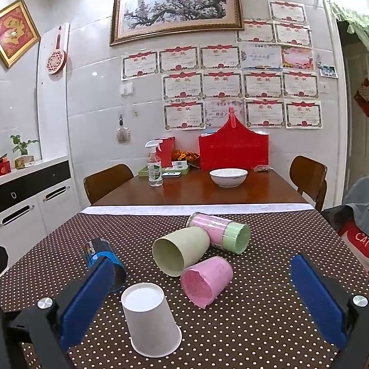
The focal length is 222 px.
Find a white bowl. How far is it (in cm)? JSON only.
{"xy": [228, 177], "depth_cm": 90.3}
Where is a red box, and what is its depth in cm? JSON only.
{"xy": [234, 152], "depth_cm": 126.1}
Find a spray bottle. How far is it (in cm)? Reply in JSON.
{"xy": [155, 170], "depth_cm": 101.4}
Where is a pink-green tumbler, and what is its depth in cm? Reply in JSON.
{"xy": [219, 231], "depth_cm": 45.3}
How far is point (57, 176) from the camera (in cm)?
142.0
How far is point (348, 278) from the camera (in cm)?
32.8
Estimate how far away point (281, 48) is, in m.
1.21
